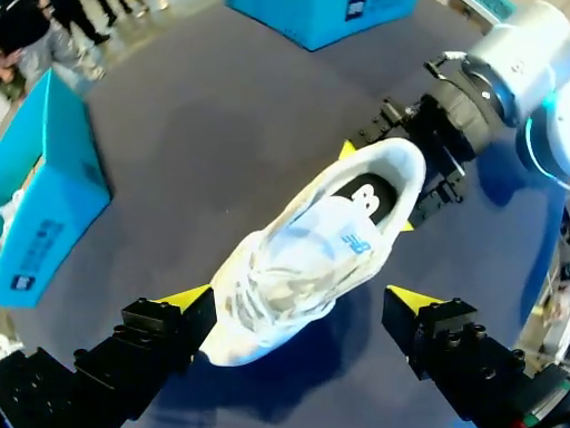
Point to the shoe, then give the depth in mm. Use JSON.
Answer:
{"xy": [314, 263], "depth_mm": 178}

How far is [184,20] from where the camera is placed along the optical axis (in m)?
0.38

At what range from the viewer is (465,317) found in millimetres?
61

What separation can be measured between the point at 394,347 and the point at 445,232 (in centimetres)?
16.9

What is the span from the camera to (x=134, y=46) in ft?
1.22

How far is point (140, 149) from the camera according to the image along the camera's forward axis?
1.003 feet

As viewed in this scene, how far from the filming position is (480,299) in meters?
0.24

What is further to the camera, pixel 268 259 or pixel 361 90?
pixel 361 90

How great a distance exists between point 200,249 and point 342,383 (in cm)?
24.4

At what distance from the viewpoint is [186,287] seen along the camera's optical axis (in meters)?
0.26

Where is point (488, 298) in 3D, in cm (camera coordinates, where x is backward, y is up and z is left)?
(-24.3, -13.7, -30.7)

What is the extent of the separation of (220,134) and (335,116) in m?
0.16

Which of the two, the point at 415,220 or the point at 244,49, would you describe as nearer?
the point at 415,220

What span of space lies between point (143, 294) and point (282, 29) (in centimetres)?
49.1

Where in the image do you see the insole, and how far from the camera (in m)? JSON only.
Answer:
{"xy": [376, 201], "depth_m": 0.239}

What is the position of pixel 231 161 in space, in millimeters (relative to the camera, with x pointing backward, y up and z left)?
(-297, 68, 71)

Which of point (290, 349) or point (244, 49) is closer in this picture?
point (290, 349)

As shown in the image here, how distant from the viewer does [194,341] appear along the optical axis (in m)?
0.08

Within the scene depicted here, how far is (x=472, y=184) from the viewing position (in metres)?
0.28
